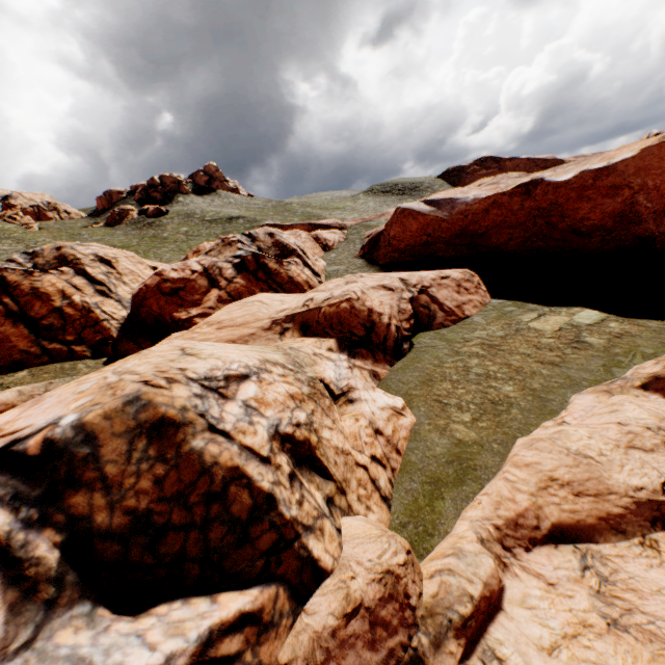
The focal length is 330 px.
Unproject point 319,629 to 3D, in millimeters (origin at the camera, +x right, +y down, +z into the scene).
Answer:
(-240, 5475, 6137)

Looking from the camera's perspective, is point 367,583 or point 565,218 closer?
point 367,583

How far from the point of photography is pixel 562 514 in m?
8.31

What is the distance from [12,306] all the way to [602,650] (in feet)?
106

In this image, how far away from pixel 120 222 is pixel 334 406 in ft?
227

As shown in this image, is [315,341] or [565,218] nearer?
[315,341]

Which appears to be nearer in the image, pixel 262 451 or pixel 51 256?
pixel 262 451

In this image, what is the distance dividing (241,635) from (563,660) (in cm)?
594

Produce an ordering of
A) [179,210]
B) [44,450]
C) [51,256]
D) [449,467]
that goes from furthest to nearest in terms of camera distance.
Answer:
[179,210], [51,256], [449,467], [44,450]

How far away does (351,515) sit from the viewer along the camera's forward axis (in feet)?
29.6

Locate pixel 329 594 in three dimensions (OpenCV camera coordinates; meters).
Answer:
(-0.05, 5.18, 6.57)

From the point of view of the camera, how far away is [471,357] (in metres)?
18.0

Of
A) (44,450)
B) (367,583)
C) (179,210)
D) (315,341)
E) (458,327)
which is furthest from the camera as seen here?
(179,210)

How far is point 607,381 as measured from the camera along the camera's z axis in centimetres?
1399

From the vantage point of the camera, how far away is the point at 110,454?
21.5 ft

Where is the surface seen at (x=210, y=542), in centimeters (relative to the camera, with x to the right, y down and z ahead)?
(-234, 404, 638)

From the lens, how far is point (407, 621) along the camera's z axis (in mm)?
6734

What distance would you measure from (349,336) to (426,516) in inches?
369

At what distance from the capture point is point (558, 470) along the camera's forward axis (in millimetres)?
9094

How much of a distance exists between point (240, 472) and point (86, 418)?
323cm

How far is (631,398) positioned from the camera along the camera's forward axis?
39.5 ft

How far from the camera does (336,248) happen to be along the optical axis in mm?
41906

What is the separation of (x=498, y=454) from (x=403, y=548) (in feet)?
21.6
